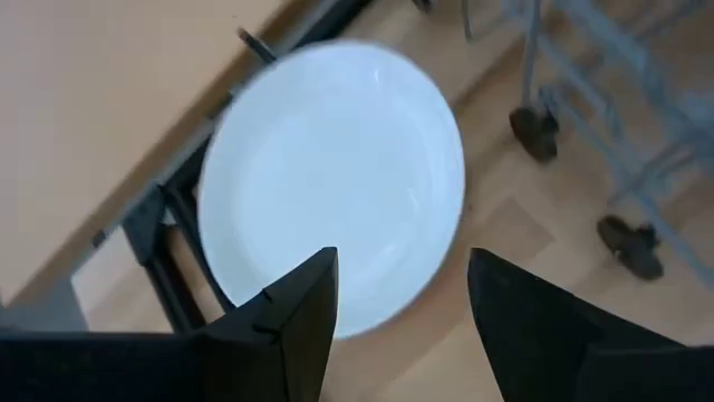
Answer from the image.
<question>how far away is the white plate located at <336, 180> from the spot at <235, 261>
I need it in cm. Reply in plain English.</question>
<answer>Measured point to point, the spot at <235, 261> and the white plate located at <336, 180> are 11.1 centimetres apart.</answer>
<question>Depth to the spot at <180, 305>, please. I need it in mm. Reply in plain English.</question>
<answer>The spot at <180, 305> has a depth from the camera of 331 millimetres.</answer>
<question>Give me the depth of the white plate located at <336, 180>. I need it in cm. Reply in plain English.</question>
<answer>The depth of the white plate located at <336, 180> is 30.6 centimetres.</answer>
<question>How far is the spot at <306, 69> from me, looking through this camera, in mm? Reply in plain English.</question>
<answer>The camera is separated from the spot at <306, 69> by 307 millimetres.</answer>
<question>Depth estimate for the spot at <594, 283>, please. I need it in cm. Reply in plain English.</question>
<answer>The spot at <594, 283> has a depth from the camera of 23.7 centimetres.</answer>
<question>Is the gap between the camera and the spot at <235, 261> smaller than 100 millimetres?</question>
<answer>no</answer>
